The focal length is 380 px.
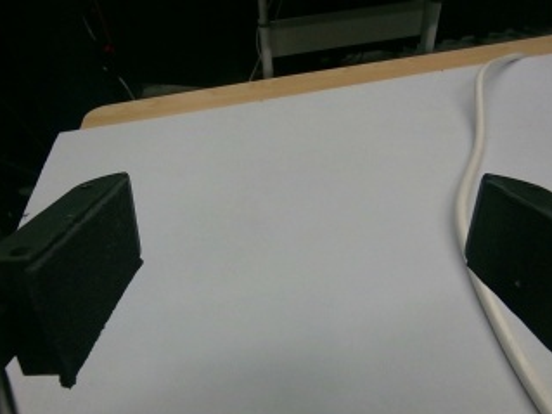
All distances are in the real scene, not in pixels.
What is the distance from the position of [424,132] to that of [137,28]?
5.867 ft

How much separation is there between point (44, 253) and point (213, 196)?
0.216 meters

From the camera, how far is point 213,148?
331mm

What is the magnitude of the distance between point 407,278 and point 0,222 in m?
1.236

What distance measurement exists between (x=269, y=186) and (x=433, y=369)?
16.4 cm

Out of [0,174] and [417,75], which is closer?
[417,75]

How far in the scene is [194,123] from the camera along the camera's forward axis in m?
0.371

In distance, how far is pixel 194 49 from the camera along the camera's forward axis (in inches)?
69.71

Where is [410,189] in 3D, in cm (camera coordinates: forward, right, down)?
(26.7, 9.6, -1.2)

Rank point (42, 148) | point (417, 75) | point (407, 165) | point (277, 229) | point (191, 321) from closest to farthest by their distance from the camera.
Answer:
1. point (191, 321)
2. point (277, 229)
3. point (407, 165)
4. point (417, 75)
5. point (42, 148)

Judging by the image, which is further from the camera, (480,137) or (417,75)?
(417,75)

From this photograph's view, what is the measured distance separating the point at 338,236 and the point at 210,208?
3.65 inches

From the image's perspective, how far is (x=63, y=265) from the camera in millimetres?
65

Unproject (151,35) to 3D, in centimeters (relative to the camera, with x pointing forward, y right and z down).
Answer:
(175.7, -58.4, -80.4)

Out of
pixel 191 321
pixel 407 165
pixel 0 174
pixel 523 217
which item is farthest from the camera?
pixel 0 174

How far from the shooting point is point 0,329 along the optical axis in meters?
0.059

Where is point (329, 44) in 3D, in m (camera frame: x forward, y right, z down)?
(1.693, 0.242, -0.733)

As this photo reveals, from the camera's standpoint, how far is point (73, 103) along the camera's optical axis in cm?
125.2

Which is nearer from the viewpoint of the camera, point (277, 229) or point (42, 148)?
point (277, 229)

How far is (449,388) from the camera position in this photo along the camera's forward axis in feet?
0.526

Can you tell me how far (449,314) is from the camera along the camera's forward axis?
0.188m

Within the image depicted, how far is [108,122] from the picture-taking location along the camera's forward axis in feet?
1.402

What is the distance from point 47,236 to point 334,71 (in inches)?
17.96
